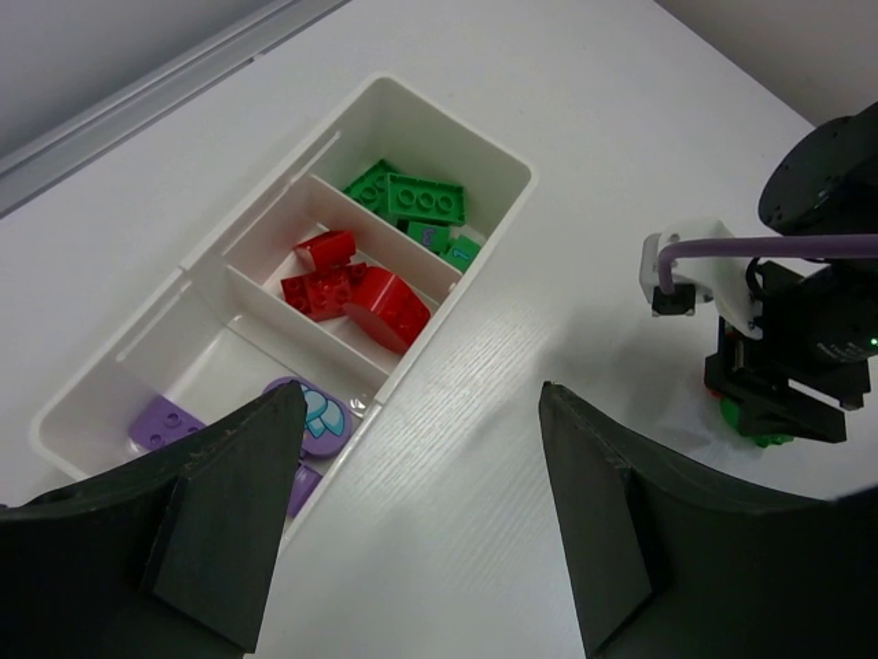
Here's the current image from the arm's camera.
Scrolling through this picture from its lower end, which of the small purple plastic lego brick at pixel 162,424 or the green lego at pixel 434,202 do you come across first?
the small purple plastic lego brick

Which side of the small purple plastic lego brick at pixel 162,424, right or left from the camera's view, is nearer to the green lego at pixel 434,202 for a hand to reach in?
right

Suppose the picture is mirrored left-to-right. Is the green lego at pixel 434,202 then to the right or left of the small purple plastic lego brick at pixel 162,424?
left

